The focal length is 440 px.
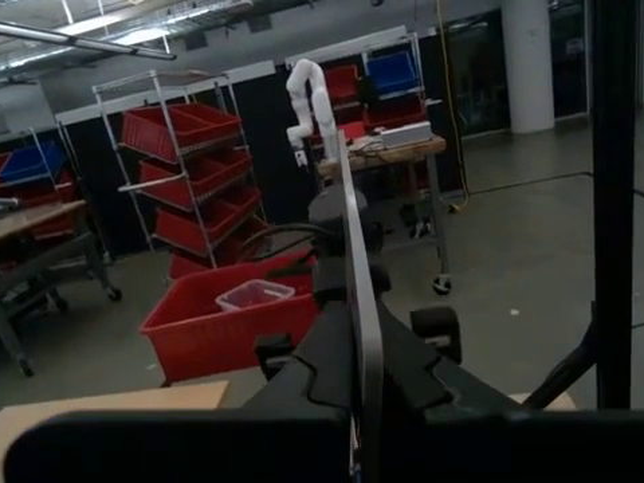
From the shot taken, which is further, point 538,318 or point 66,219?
point 66,219

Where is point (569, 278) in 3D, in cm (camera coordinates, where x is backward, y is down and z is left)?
(-261.5, 22.4, -149.9)

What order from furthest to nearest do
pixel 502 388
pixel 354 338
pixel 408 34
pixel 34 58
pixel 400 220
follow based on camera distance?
pixel 34 58 > pixel 408 34 > pixel 400 220 > pixel 502 388 > pixel 354 338

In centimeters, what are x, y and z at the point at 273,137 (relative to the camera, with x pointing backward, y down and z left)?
(-379.1, -90.4, 42.7)

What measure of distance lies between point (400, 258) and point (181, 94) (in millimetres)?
2117

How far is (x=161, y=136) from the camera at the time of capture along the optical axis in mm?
2655

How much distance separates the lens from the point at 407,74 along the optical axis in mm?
3836

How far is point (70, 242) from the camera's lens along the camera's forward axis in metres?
3.60

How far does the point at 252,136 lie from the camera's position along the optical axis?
12.387ft

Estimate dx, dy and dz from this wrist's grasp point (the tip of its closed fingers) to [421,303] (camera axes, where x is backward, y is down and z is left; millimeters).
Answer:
(-2636, 375, -621)

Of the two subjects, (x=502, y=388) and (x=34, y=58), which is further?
(x=34, y=58)

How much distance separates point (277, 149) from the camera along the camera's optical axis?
12.503 ft

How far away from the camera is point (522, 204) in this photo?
13.186ft

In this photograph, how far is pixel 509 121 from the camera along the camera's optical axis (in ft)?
20.00

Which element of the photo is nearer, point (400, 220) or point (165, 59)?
point (400, 220)

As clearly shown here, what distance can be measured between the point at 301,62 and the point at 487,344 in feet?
5.97

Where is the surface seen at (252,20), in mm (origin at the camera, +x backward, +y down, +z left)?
(-5326, -2708, 849)

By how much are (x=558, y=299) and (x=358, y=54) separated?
293.8cm

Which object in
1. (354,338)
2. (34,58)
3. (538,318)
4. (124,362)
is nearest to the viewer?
(354,338)

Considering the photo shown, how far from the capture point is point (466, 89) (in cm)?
593.1

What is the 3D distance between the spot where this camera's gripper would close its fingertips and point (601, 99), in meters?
0.56

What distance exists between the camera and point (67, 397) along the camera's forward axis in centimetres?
253.4

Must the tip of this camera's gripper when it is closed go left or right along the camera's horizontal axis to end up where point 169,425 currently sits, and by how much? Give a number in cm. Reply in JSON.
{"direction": "left", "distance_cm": 2.2}

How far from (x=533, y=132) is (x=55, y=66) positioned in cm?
640.4

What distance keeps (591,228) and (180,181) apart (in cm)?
294.1

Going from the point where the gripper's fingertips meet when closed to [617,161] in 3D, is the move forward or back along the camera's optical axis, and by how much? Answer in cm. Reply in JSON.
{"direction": "forward", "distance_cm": 42.8}

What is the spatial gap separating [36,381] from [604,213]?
3.30m
